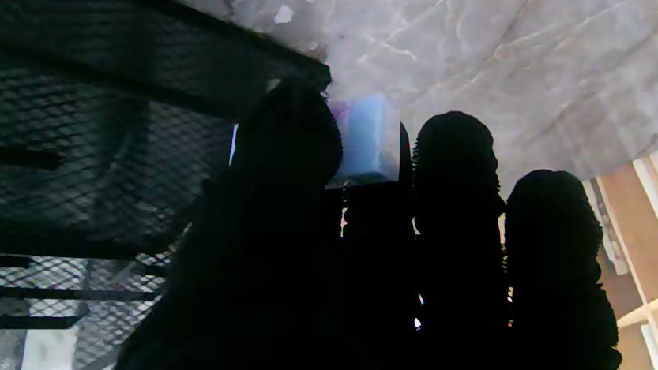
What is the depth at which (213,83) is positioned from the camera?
160 mm

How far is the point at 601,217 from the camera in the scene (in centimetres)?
29.9

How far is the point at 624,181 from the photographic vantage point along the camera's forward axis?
0.296 m

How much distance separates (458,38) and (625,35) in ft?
0.257

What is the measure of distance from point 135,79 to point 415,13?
99 mm

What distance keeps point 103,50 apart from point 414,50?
10.9 centimetres

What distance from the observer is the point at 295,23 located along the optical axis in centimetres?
15.7

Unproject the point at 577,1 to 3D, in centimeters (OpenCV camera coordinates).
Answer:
(9.7, -7.2, 15.8)

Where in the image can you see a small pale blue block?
(366, 140)

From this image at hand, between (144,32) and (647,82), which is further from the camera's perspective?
(647,82)

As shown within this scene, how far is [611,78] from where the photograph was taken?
0.203 meters

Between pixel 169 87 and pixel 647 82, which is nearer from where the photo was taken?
pixel 169 87

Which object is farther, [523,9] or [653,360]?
[653,360]

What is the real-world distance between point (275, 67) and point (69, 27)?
0.204 feet

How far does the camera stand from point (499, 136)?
0.798 ft

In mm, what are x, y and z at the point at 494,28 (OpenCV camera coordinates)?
(67, -63, 167)

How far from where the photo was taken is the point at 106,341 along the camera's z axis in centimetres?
19.9

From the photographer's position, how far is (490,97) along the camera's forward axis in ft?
0.684
